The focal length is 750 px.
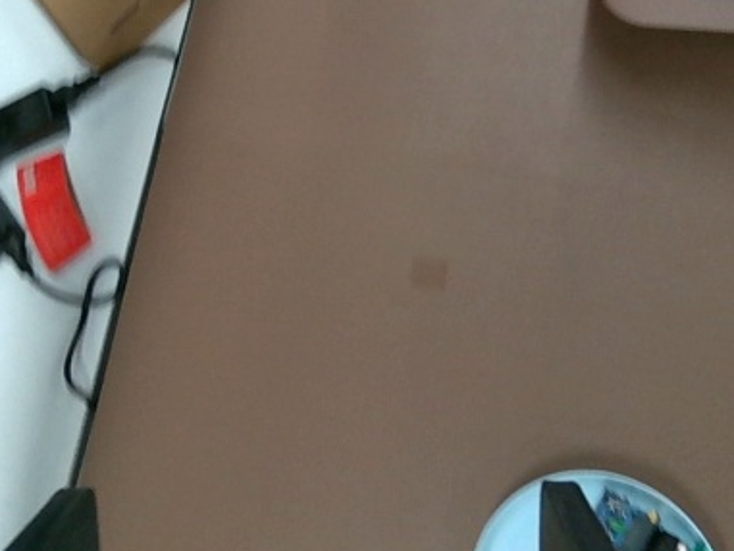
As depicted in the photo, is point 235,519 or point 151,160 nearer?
point 235,519

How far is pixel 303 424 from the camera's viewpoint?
648 mm

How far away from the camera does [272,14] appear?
2.255 ft

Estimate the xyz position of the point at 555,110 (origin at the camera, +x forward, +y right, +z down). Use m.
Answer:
(0.610, 0.157, -0.137)

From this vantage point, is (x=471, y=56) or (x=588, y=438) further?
(x=471, y=56)

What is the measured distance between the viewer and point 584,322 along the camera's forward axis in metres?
0.592

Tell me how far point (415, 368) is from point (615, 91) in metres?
0.281

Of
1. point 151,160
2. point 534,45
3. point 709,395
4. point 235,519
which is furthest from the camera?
point 151,160

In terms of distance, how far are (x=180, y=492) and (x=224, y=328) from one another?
148 mm

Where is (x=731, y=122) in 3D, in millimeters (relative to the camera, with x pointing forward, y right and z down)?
(572, 285, -120)

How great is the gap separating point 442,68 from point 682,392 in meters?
0.327

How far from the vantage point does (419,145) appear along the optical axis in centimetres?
63.9

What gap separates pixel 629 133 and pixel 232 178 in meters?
0.349

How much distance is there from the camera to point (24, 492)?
68.6 centimetres

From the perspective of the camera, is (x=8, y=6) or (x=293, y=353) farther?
(x=8, y=6)

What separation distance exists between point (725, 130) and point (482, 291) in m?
0.229

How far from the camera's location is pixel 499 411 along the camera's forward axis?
0.604 meters

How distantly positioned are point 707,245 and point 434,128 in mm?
238

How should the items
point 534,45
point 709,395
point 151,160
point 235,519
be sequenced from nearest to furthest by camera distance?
point 709,395 < point 534,45 < point 235,519 < point 151,160

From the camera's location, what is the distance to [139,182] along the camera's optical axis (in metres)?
0.696

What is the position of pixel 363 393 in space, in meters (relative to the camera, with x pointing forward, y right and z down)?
(0.636, -0.003, 0.098)

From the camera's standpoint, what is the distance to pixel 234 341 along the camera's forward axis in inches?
26.42

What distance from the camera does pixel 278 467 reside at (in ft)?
2.136
